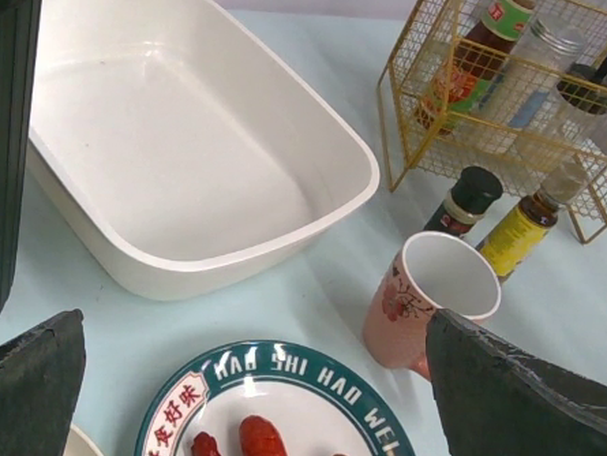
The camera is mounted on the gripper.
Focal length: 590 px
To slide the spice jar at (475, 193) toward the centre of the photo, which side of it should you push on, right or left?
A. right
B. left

A. right

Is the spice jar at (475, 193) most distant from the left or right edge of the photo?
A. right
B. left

B. left

